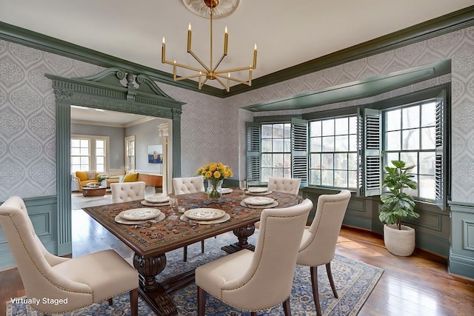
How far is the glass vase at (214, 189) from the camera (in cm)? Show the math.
Edges: (215, 179), (215, 199)
Real size ≈ 22.4 cm
Apparent size = 199 − 179 = 20 px
Focal length ≈ 230 px
Depth = focal length × real size ÷ apparent size = 230 × 22.4 ÷ 20 = 257.6 cm
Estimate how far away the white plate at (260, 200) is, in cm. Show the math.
Edges: (243, 200), (274, 200)
Real size ≈ 32.8 cm
Apparent size = 274 − 243 = 31 px
Depth = focal length × real size ÷ apparent size = 230 × 32.8 ÷ 31 = 243.4 cm
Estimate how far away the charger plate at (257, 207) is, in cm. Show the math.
Edges: (240, 204), (278, 204)
Real size ≈ 37.7 cm
Apparent size = 278 − 240 = 38 px
Depth = focal length × real size ÷ apparent size = 230 × 37.7 ÷ 38 = 228.2 cm
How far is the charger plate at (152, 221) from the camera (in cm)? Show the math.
Edges: (114, 220), (165, 217)
Real size ≈ 39.0 cm
Apparent size = √((165 − 114)² + (220 − 217)²) = 51 px
Depth = focal length × real size ÷ apparent size = 230 × 39.0 ÷ 51 = 175.9 cm
